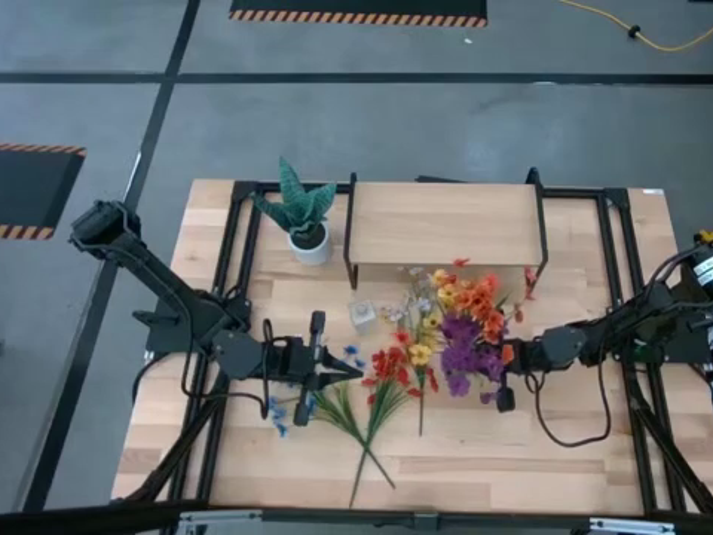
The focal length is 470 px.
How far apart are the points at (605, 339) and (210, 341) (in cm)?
64.7
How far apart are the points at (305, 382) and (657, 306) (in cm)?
55.5
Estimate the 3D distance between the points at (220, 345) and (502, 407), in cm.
47.4
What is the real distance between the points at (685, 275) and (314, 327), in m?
0.588
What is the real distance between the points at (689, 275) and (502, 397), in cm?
35.9
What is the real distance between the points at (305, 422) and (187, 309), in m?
0.252
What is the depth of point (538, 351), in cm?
84.7
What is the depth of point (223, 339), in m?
0.669
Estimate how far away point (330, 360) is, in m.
0.762
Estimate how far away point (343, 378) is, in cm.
76.6
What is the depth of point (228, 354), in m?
0.664
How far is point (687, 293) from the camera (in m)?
0.755
